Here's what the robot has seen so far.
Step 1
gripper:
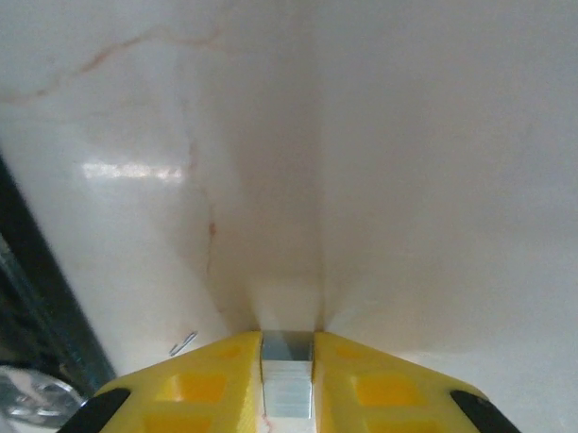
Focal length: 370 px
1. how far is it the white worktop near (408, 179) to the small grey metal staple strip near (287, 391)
About 2.7 inches.
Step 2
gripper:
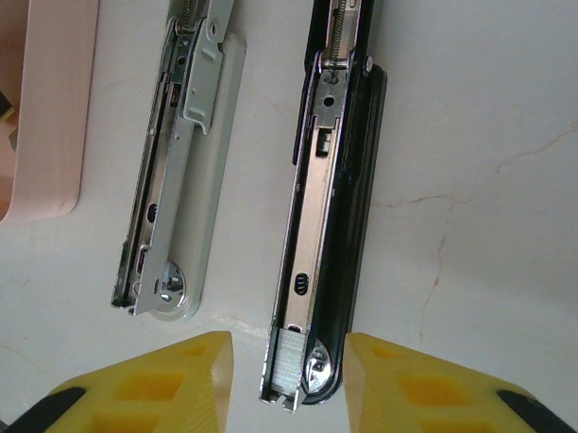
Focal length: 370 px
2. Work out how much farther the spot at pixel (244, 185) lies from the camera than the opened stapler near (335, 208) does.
About 1.6 inches.
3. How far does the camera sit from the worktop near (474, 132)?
About 5.8 inches.
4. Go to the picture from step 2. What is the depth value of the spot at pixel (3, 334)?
About 10.3 inches.
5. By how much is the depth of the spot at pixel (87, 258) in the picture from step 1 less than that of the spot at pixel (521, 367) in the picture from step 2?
2.5 inches.
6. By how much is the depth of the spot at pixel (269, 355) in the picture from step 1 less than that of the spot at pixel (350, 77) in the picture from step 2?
1.6 inches.
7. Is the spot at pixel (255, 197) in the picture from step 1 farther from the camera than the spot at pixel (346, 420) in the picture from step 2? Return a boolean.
False
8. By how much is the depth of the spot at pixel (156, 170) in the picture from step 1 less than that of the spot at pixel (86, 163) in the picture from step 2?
6.4 inches.
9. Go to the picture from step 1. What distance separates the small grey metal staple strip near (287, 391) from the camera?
About 3.9 inches.
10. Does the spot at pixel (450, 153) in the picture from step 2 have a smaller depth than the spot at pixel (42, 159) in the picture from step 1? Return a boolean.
False
